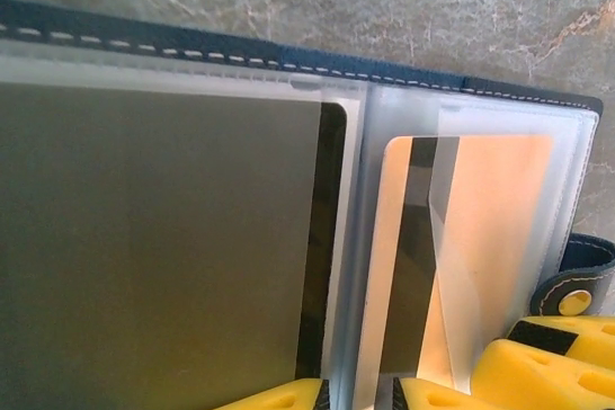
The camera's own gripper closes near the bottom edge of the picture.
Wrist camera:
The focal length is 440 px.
the card holder at 192,185 from gripper fingertips: 57 millimeters
